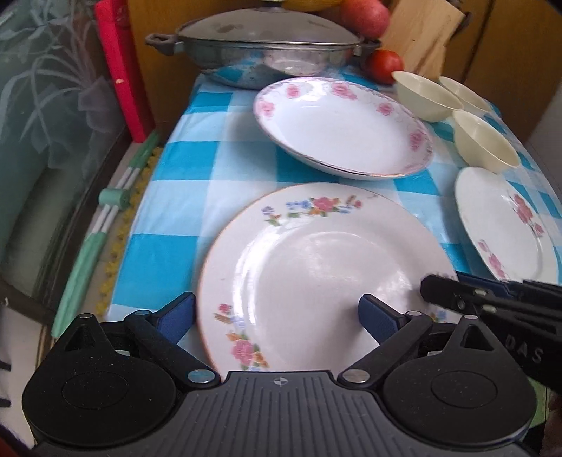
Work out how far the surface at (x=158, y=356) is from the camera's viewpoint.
~6.6 centimetres

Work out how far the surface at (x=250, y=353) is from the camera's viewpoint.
~12.9 centimetres

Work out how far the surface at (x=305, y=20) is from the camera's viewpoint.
~25.4 centimetres

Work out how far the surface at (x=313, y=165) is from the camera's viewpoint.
~19.3 centimetres

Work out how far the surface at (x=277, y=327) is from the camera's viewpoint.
~14.3 centimetres

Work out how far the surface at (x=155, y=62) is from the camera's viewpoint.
~44.2 centimetres

